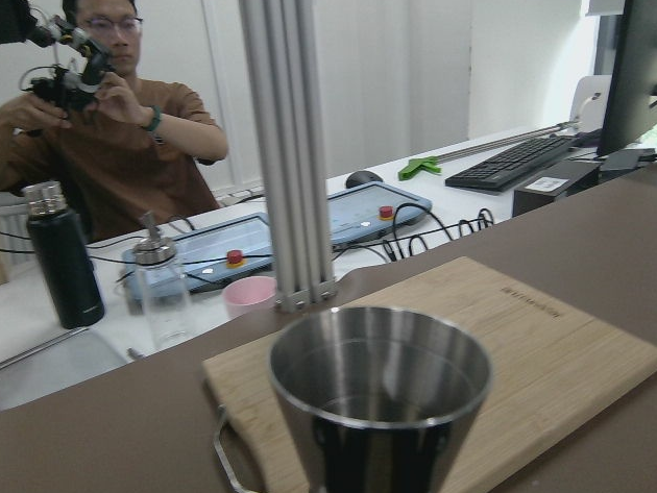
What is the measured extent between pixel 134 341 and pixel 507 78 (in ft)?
7.223

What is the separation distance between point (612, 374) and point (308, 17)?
15.90 inches

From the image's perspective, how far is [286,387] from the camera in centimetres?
21.7

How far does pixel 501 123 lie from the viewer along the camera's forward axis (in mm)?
2417

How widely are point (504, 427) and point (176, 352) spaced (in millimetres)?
320

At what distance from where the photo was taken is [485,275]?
21.55 inches

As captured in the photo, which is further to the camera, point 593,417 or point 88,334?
point 88,334

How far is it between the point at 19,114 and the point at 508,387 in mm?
1092

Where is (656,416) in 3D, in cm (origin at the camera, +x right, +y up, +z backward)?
(24.8, -12.9, -36.4)

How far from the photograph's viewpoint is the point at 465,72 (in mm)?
2226

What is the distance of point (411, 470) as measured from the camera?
0.172 meters

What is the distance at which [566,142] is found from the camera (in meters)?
1.335

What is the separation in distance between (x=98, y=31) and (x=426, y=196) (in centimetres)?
93.5

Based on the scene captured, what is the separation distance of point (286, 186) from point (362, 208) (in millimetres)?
550

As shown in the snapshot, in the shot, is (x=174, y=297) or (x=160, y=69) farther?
(x=160, y=69)

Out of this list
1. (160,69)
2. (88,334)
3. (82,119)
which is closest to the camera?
(88,334)

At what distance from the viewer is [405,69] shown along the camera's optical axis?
2461 mm

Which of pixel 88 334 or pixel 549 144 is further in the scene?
pixel 549 144

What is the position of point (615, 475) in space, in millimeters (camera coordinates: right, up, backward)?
(193, -154, -323)

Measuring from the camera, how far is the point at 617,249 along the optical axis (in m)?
0.607

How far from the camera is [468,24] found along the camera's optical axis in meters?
2.136

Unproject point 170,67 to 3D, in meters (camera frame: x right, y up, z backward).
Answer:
(-0.722, 0.820, -2.220)

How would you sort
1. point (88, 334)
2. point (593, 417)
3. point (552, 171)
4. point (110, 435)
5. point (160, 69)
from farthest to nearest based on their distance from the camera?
point (160, 69)
point (552, 171)
point (88, 334)
point (110, 435)
point (593, 417)
